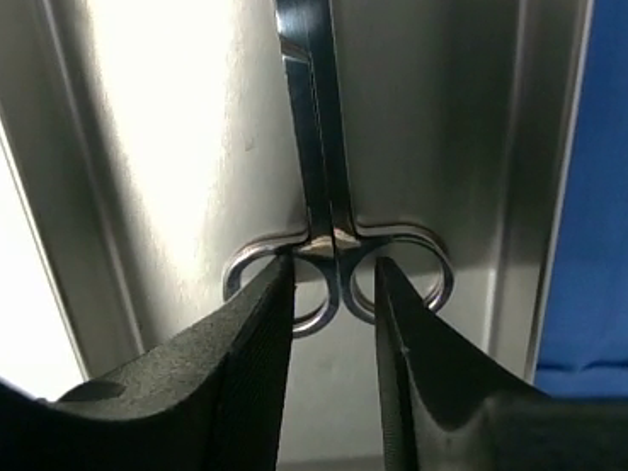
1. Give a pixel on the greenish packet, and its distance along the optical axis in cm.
I can't answer that: there isn't a greenish packet in the photo.
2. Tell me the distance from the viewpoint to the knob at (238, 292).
I can't see the knob here.
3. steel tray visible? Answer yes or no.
Yes.
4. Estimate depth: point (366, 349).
Around 16.8cm.
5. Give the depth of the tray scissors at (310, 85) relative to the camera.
Around 12.5cm.
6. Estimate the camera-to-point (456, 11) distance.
Around 11.9cm.
